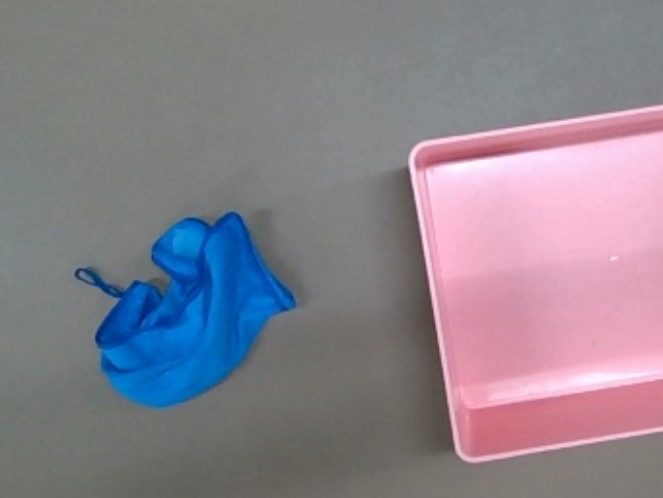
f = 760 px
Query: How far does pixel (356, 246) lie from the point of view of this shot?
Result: 25.7 in
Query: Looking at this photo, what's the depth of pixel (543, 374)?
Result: 25.2 in
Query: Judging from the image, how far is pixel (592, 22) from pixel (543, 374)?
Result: 11.8 in
